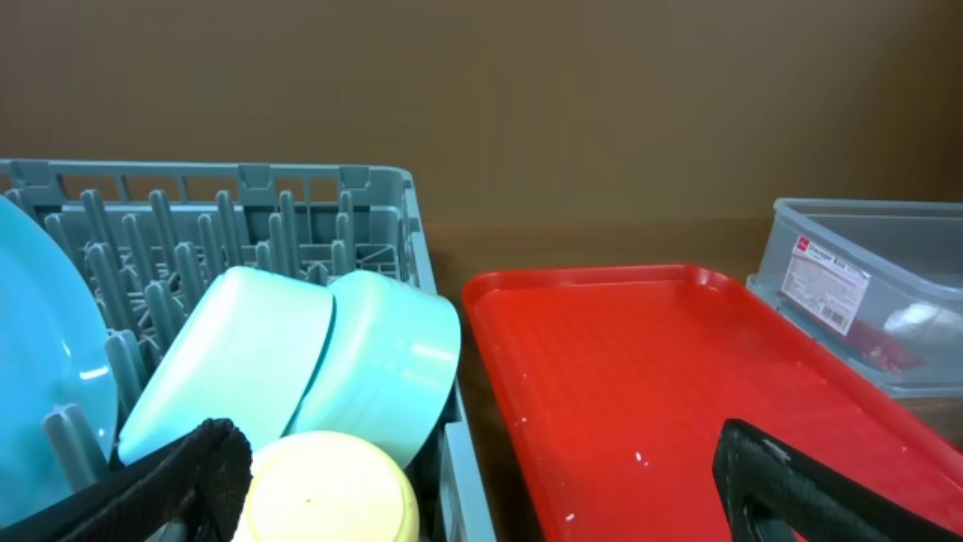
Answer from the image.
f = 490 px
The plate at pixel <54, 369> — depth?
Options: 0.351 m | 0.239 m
0.239 m
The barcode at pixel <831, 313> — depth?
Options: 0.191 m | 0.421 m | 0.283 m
0.421 m
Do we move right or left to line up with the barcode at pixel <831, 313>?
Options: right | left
right
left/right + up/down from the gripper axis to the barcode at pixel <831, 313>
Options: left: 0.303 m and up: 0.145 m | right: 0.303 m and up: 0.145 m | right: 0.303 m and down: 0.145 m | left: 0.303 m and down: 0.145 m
right: 0.303 m and down: 0.145 m
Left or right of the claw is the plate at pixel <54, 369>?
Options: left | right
left
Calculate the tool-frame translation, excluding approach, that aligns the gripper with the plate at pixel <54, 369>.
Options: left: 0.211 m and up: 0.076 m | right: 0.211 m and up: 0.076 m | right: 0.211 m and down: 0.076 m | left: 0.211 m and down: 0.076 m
left: 0.211 m and down: 0.076 m
